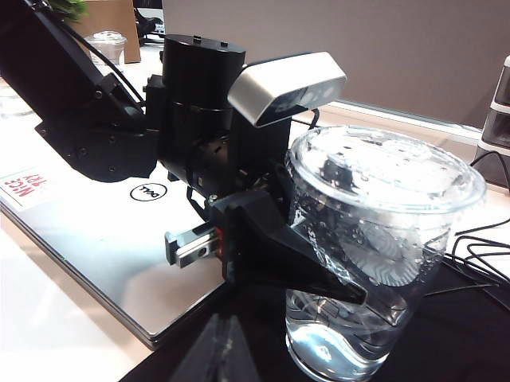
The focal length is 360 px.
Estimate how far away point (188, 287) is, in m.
0.28
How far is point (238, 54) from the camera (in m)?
0.26
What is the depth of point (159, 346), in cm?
24.8
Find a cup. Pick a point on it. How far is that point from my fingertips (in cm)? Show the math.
Where the fingertips would meet: pixel (225, 330), depth ≈ 9.6 cm
Cup: pixel (381, 195), depth ≈ 16.0 cm
Ahead = object depth - fingertip depth = 16.0 - 9.6 = 6.4 cm
Right of the fingertips ≈ 6.3 cm
Down from the fingertips ≈ -3.5 cm
Total distance = √(ahead² + right² + down²) = √(6.4² + 6.3² + (-3.5)²) = 9.6 cm
